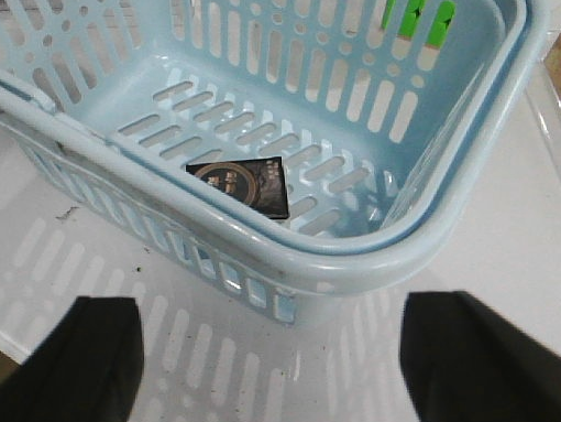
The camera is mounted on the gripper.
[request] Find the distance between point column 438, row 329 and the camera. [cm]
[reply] About 10.1 centimetres.
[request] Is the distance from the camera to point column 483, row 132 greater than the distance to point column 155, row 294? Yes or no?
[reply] No.
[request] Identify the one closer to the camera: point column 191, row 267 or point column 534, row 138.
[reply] Point column 191, row 267.
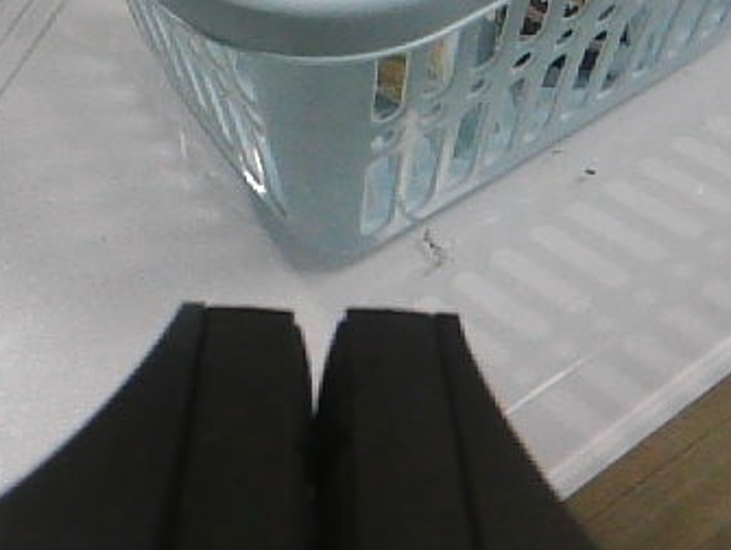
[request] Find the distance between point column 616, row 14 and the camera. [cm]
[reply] About 38.3 centimetres.
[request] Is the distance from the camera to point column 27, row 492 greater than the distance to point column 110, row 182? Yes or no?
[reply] No.
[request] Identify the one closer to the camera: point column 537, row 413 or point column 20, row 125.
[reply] Point column 537, row 413.
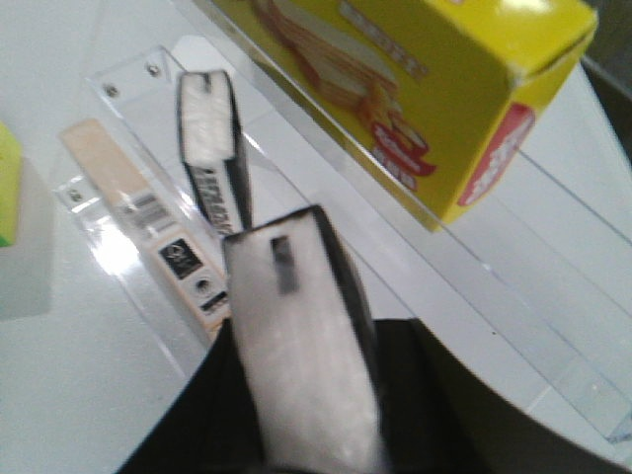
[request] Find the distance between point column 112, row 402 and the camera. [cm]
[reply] About 30.4 centimetres.
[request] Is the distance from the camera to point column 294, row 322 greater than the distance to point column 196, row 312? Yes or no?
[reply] No.
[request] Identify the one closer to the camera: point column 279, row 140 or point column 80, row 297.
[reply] Point column 80, row 297.
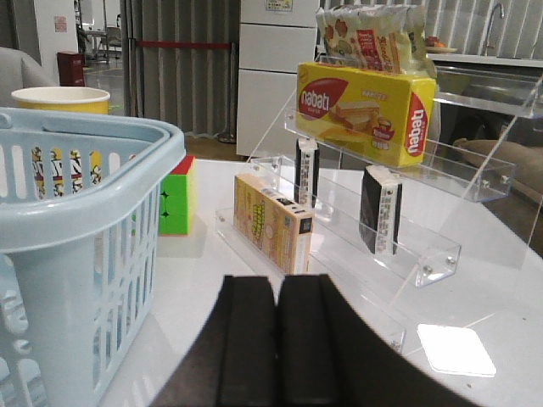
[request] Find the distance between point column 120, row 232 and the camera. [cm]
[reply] About 29.7 centimetres.
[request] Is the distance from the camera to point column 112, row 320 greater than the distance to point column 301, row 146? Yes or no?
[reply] No.
